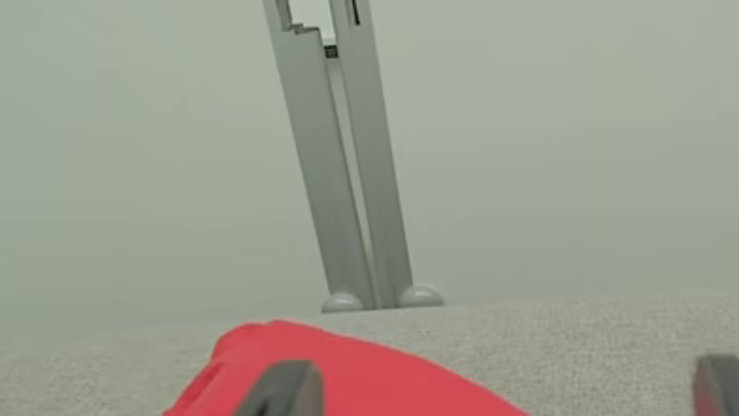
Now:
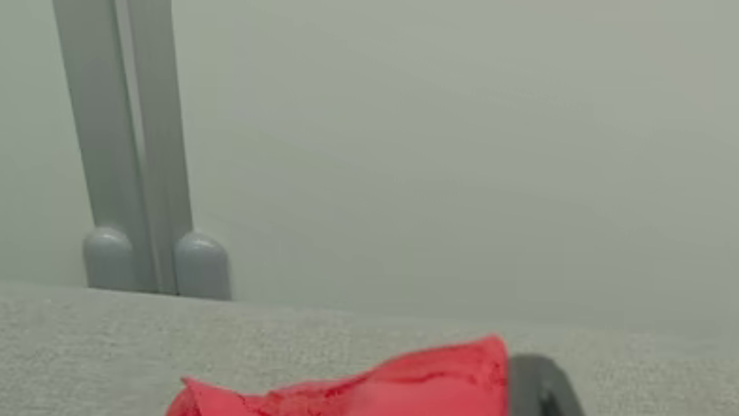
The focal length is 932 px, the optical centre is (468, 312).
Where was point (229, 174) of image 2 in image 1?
[440, 230]
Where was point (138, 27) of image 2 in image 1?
[356, 116]
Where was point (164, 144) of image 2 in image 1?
[384, 212]
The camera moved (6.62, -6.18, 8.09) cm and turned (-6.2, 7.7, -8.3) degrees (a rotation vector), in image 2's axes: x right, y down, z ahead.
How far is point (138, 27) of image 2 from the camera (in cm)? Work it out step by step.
Same point in image 1: (356, 116)
Lens distortion: small
Without the rotation = (356, 116) rotated by (6.2, -7.7, 8.3) degrees = (260, -23)
Parallax in x = 260 - 138 = 122 px
Pixels from centre = 260 - 468 = -208 px
Depth = (focal length * move right - pixels from centre * move ahead) / parallax = (932 * 6.62 - (-208) * 8.09) / 122 = (6169.84 - (-1682.72)) / 122 = 7852.56 / 122 = 64.4 cm
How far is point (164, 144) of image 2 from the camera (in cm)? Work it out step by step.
Same point in image 1: (384, 212)
Lens distortion: small
Without the rotation = (384, 212) rotated by (6.2, -7.7, 8.3) degrees = (277, 84)
Parallax in x = 277 - 164 = 113 px
Pixels from centre = 277 - 468 = -191 px
Depth = (focal length * move right - pixels from centre * move ahead) / parallax = (932 * 6.62 - (-191) * 8.09) / 113 = (6169.84 - (-1545.19)) / 113 = 7715.03 / 113 = 68.3 cm
